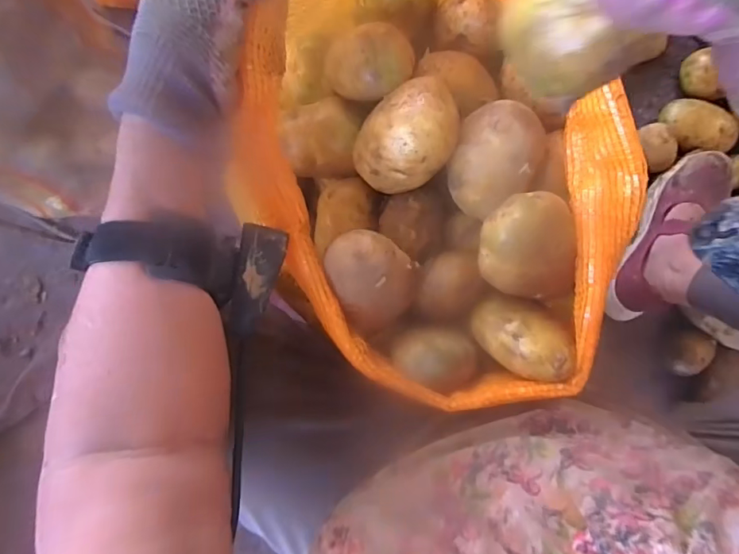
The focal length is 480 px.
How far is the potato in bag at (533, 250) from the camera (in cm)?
31.0
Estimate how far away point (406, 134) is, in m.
0.301
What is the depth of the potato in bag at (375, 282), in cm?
33.4
